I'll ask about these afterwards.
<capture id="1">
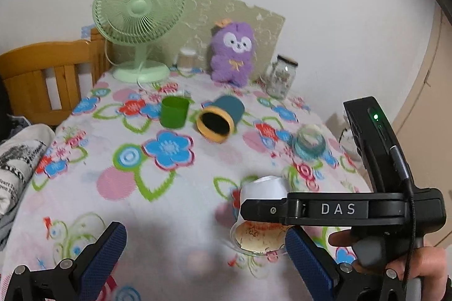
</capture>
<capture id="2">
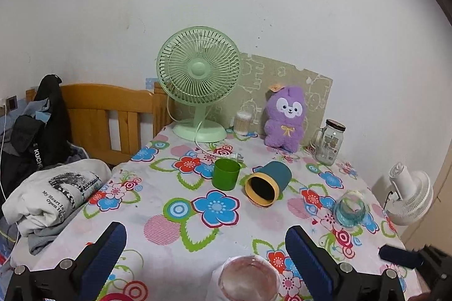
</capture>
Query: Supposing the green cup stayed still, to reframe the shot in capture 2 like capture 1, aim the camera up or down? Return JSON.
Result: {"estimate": "down"}
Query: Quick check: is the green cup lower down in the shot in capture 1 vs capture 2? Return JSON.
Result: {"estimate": "no"}
